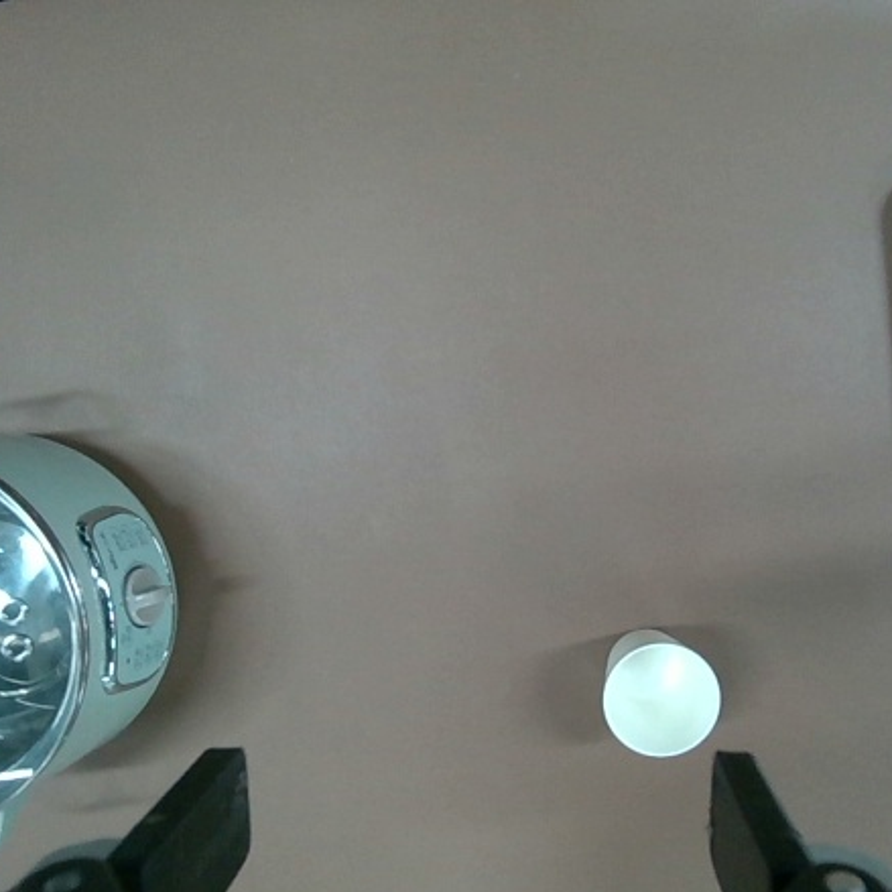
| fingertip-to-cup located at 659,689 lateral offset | Right by 0.10 m |
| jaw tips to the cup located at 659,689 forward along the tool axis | 0.34 m |
